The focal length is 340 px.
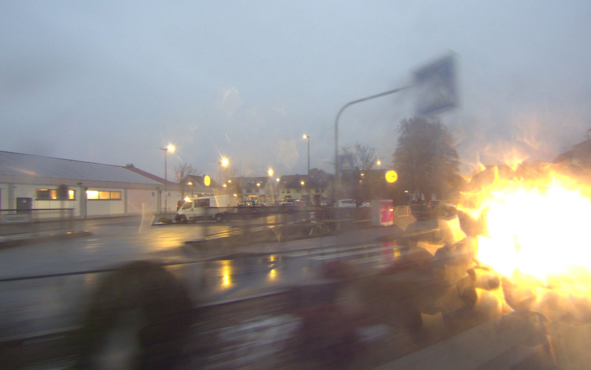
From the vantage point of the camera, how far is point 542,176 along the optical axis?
29.1 feet

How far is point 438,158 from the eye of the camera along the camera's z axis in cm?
509

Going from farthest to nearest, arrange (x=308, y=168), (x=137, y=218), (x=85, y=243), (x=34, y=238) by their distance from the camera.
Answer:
(x=137, y=218) > (x=308, y=168) > (x=34, y=238) > (x=85, y=243)

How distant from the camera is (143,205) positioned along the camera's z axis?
1711 inches

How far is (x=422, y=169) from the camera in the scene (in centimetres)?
541

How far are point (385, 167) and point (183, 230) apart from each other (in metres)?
41.3

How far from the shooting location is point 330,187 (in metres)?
15.4

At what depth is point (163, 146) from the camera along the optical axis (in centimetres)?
2899

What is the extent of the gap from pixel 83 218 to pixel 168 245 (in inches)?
1201

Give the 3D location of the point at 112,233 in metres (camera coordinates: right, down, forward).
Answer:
(-8.18, 2.08, 14.98)

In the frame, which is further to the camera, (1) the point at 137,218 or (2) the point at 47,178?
(1) the point at 137,218

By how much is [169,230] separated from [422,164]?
47.4ft

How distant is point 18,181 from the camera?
28631 mm

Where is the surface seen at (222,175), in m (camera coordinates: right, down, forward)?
(-8.83, -1.09, 40.42)

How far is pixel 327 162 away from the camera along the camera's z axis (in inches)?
604

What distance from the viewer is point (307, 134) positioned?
25.3m

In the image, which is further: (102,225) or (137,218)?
(137,218)

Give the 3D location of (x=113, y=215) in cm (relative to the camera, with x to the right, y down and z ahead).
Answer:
(-2091, 339, 3852)

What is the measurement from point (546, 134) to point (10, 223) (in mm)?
17494

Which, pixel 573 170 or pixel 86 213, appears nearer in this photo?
pixel 86 213

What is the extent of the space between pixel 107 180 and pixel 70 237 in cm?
2686

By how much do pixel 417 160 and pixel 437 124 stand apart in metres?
0.64

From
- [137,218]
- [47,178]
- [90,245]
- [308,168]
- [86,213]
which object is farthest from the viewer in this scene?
[137,218]
